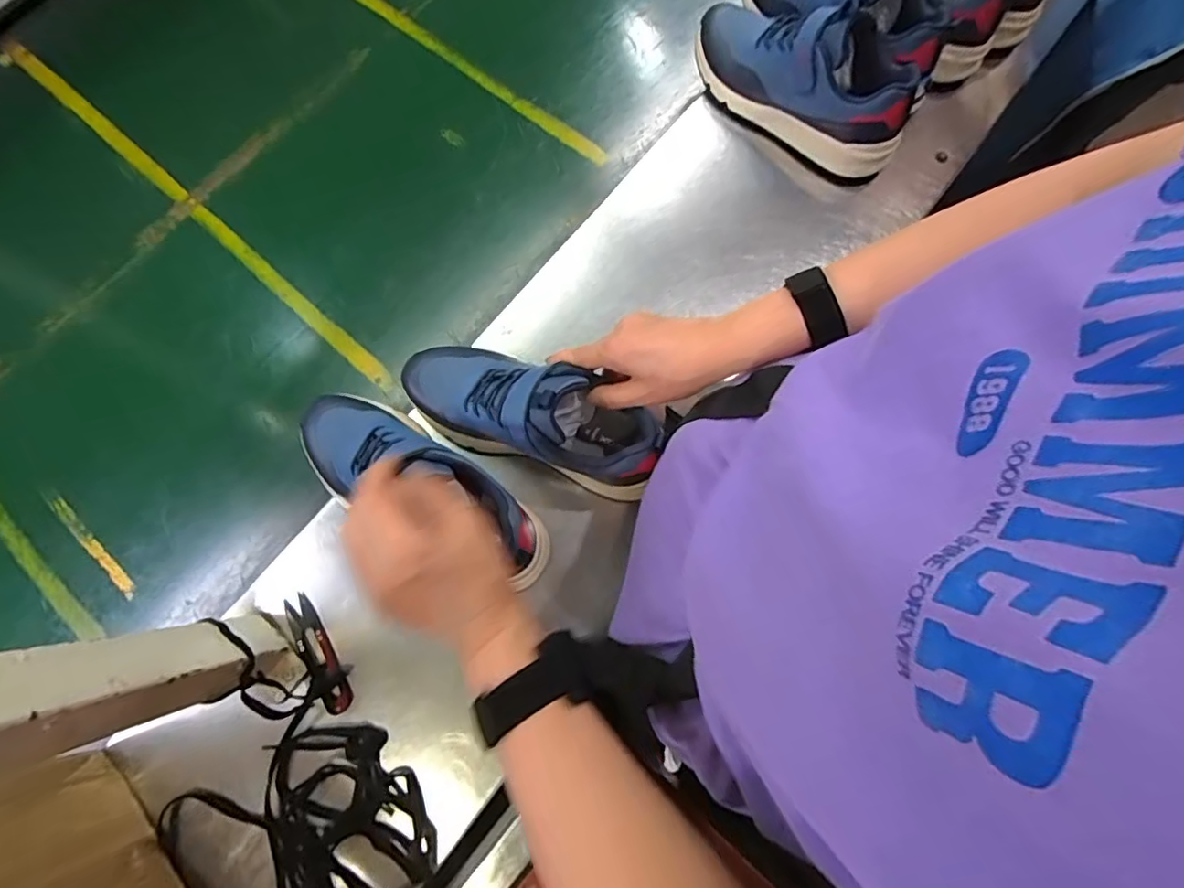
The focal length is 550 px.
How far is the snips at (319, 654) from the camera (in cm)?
46.2
